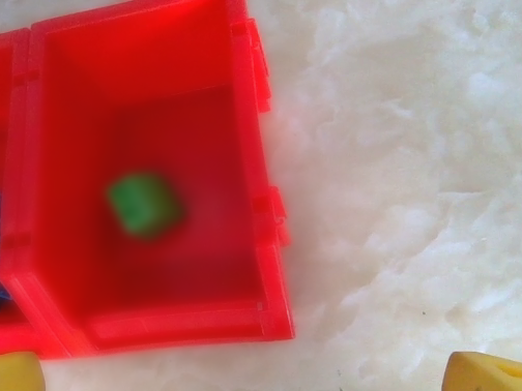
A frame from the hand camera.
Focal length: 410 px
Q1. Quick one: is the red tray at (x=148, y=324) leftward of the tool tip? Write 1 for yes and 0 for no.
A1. 1

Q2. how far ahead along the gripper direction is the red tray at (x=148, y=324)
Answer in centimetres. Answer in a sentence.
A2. To be level with the red tray at (x=148, y=324), the gripper must still advance 9 centimetres.

